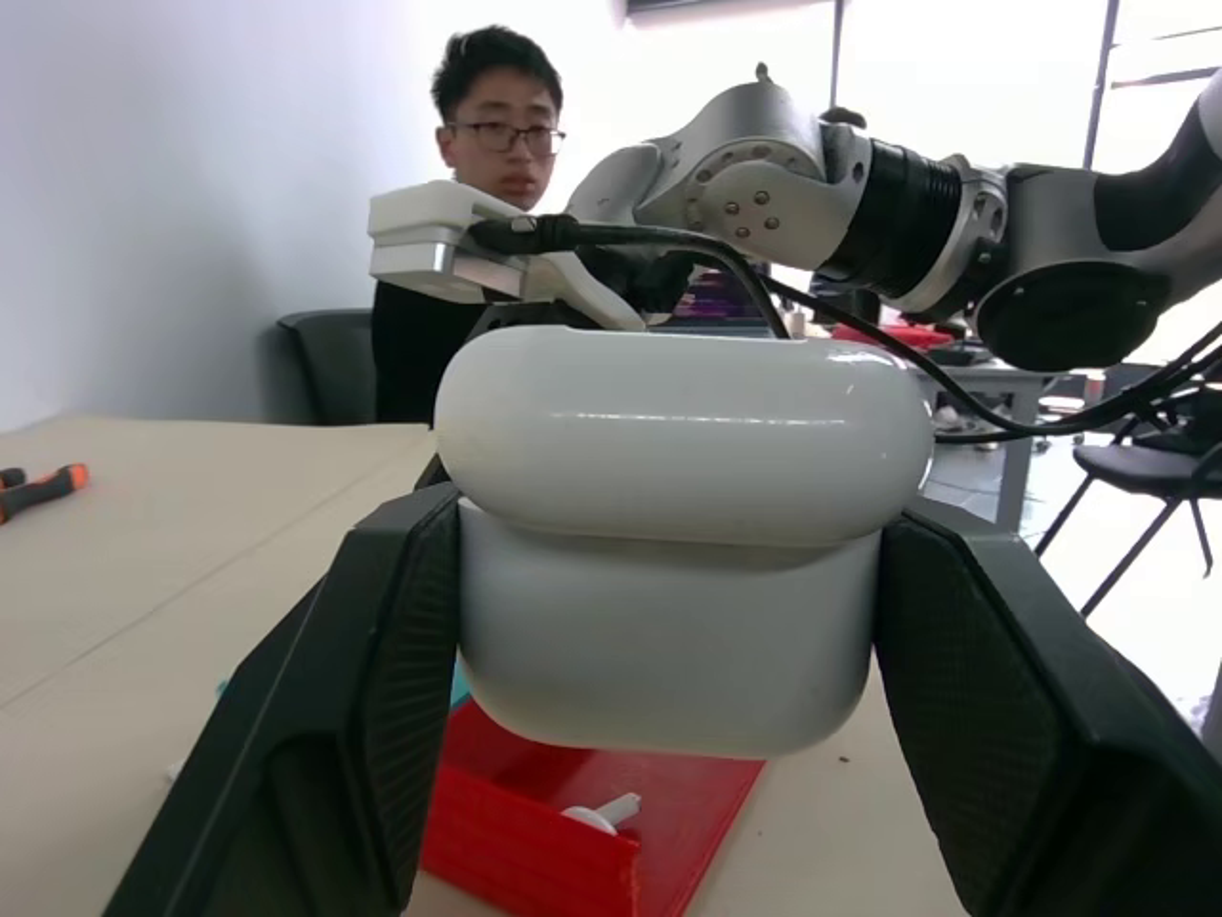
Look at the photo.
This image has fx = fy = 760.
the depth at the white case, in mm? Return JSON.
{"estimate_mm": 85}
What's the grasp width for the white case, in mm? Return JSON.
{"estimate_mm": 48}
